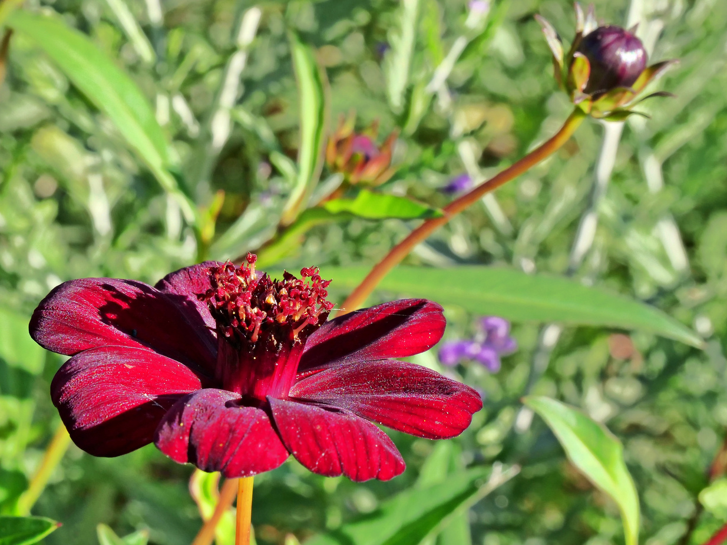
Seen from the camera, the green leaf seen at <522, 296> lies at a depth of 15.4 cm.
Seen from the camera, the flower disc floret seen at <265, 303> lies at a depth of 12.4 cm.
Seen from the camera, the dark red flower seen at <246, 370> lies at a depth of 12.4 cm.
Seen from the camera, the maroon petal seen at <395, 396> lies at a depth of 11.9 cm.
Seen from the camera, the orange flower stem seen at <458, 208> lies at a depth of 13.5 cm.
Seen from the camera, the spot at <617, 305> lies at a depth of 15.0 cm.
